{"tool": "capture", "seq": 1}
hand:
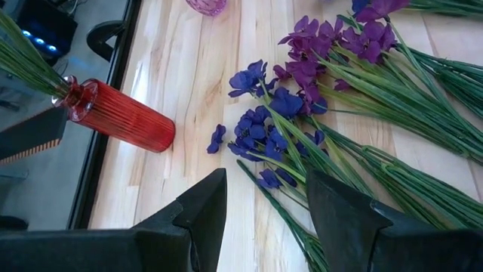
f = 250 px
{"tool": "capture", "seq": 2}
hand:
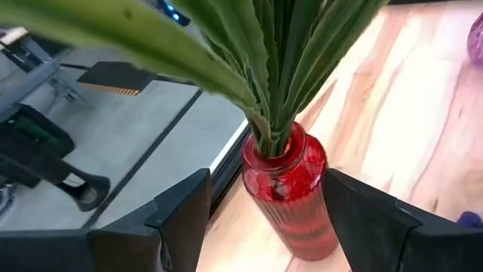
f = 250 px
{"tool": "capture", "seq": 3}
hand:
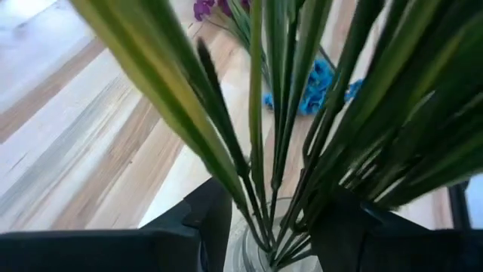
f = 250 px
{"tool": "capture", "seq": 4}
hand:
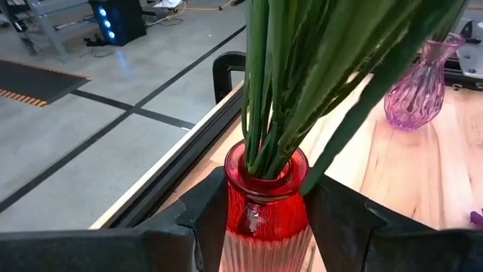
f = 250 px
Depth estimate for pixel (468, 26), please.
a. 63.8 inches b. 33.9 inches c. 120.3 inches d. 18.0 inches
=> d
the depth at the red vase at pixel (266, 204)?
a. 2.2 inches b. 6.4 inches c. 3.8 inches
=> c
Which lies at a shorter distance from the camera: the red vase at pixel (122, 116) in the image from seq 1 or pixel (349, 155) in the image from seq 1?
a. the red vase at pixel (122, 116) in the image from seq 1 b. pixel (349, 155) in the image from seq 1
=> b
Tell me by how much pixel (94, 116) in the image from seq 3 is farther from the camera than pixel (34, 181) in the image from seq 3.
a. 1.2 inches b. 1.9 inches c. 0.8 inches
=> b
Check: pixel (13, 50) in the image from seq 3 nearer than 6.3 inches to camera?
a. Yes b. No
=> b
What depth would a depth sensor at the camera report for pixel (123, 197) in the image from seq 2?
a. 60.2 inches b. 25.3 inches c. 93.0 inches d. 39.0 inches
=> a
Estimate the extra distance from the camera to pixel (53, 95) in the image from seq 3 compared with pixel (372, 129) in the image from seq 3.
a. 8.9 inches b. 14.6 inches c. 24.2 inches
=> a
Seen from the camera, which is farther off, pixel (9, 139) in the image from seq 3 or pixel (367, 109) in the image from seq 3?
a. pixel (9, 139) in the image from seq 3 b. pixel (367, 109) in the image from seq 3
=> a
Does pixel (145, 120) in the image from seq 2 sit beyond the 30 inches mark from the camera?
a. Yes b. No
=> a
